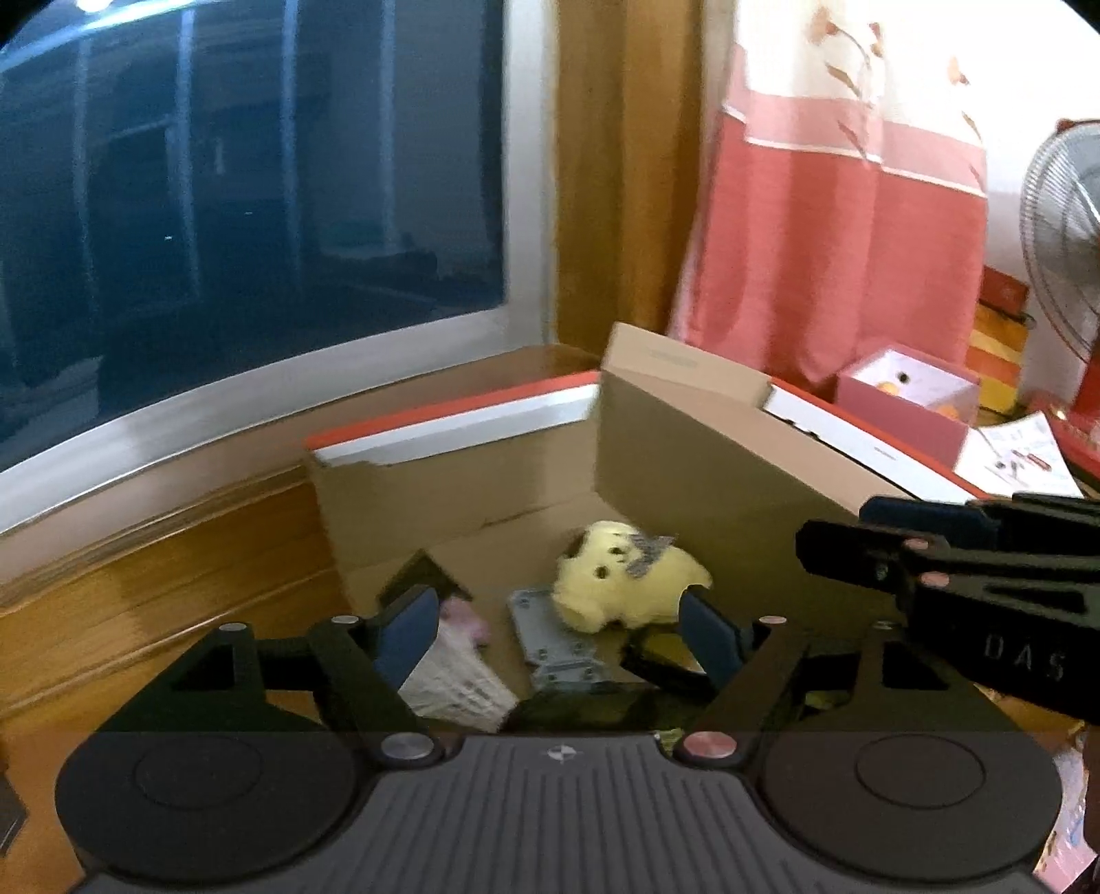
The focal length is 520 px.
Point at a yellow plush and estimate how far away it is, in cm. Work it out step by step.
Location: (623, 575)
Edge pixels: (585, 634), (666, 537)
Apparent size = √((666 - 585)² + (634 - 537)²) = 126 px
Real size ≈ 8.5 cm
Distance from the camera = focal length × real size / apparent size = 520 × 8.5 / 126 = 35.1 cm
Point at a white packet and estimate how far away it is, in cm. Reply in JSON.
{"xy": [458, 678], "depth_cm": 25.0}
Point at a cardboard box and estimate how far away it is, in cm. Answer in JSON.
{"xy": [441, 496], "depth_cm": 38.7}
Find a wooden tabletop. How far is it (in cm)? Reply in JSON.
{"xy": [172, 606], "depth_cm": 28.0}
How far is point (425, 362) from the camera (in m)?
0.47
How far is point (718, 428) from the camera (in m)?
0.33
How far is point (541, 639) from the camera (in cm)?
31.5
